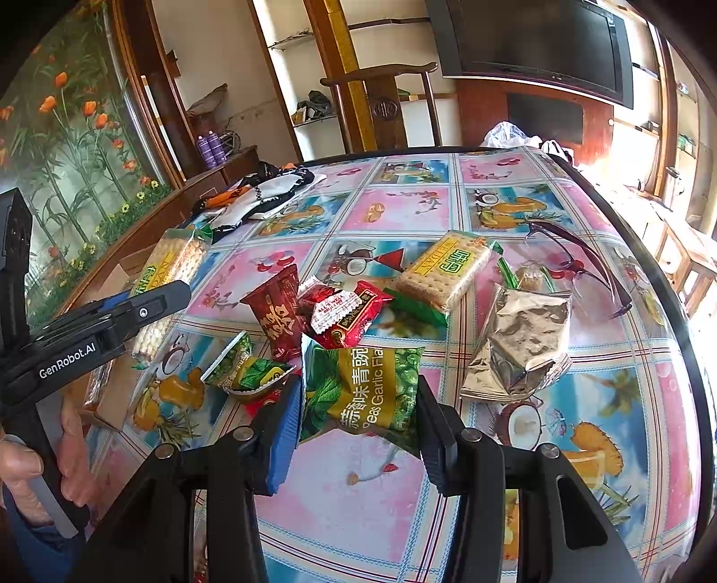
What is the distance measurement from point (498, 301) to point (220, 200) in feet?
1.79

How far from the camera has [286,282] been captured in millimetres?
202

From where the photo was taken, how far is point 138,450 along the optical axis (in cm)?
16.3

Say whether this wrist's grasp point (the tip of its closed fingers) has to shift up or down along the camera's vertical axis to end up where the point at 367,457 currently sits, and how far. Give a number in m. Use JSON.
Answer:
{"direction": "down", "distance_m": 0.048}

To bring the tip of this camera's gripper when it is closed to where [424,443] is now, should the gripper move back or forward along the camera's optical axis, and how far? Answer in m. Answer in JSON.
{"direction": "back", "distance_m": 0.043}

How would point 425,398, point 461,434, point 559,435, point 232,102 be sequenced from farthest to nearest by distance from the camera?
1. point 232,102
2. point 559,435
3. point 425,398
4. point 461,434

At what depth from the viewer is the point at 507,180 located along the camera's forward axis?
330 millimetres

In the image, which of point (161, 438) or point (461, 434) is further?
point (161, 438)

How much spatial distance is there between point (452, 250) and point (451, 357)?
3.71 inches

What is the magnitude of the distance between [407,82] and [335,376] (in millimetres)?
1612

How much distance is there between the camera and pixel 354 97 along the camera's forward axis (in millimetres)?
1112

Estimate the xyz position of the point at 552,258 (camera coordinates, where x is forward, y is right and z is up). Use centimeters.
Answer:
(20.4, 18.5, 4.8)

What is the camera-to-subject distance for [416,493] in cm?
12.1

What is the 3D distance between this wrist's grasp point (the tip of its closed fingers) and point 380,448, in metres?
0.05

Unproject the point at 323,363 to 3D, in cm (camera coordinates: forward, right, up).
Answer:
(11.1, -1.2, -2.2)

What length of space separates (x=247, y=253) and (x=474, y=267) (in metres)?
0.27

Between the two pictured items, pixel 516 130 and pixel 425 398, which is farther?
pixel 516 130

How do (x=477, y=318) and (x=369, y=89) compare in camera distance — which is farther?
(x=369, y=89)

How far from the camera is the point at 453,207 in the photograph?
0.31m

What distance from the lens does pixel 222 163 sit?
50.43 inches

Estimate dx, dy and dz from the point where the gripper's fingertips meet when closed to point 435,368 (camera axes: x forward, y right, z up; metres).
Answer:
(0.042, 0.052, -0.002)

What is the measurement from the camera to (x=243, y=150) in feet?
4.68

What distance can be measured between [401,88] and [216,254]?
1417 mm

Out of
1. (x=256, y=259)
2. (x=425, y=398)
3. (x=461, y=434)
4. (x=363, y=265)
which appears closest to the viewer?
(x=461, y=434)

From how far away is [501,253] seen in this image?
8.80 inches

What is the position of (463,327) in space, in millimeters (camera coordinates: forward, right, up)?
(188, 79, -12)

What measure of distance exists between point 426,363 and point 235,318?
0.18 m
